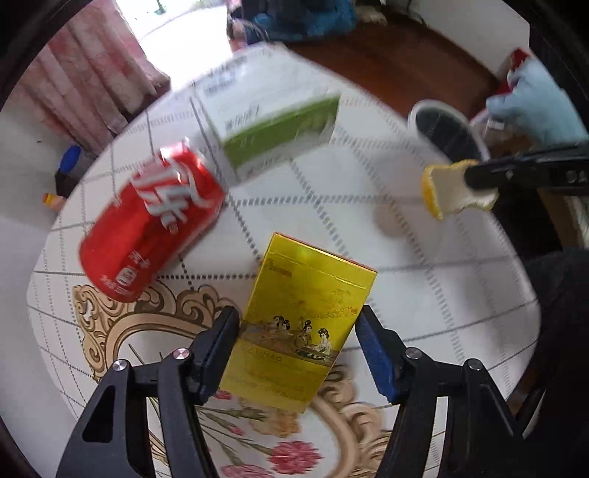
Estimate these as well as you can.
What depth does the camera see the yellow cigarette box seen at 306,316 at?
8.3 centimetres
What distance separates the spot at 189,131 from the yellow cigarette box seen at 306,316?
18.0 centimetres
closest to cam between the spot at 405,195 and the spot at 309,374?
the spot at 309,374
Which is at less depth: the spot at 189,131 or the spot at 278,392?
the spot at 278,392
Distance of the spot at 258,183 from the lens?
15.1 centimetres
Quick check: how far is the spot at 405,195 from the spot at 309,374?
13.5 centimetres
The spot at 148,138 and the spot at 449,296: which of them is farther from the lens?
the spot at 148,138
The spot at 278,392 and the spot at 449,296: distance?
13.2 centimetres
